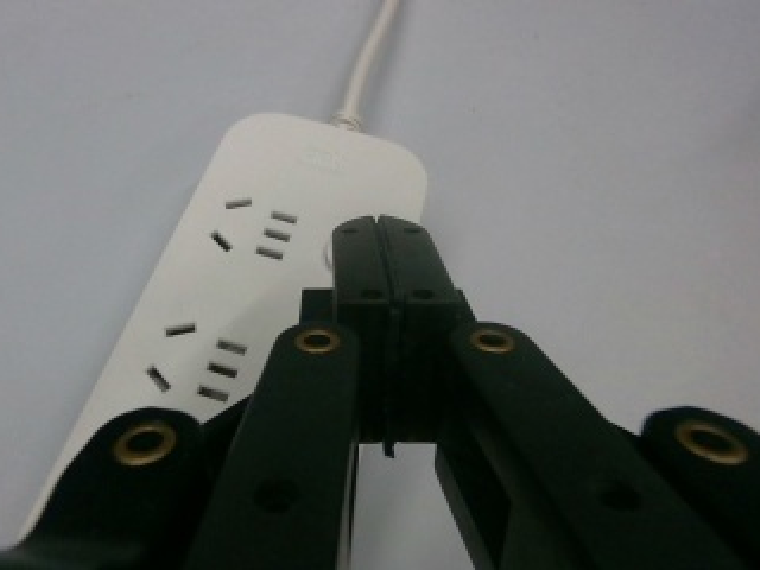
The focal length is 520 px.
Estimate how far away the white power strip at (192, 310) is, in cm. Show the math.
Real span ≈ 12.5 cm
Edge pixels: (64, 445), (361, 135)
Apparent span = √((361 - 64)² + (445 - 135)²) = 429 px
Distance from the camera = focal length · real span / apparent span = 520 · 12.5 / 429 = 15.2 cm
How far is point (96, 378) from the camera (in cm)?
16.0
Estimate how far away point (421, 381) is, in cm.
8.2
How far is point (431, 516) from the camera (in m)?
0.148
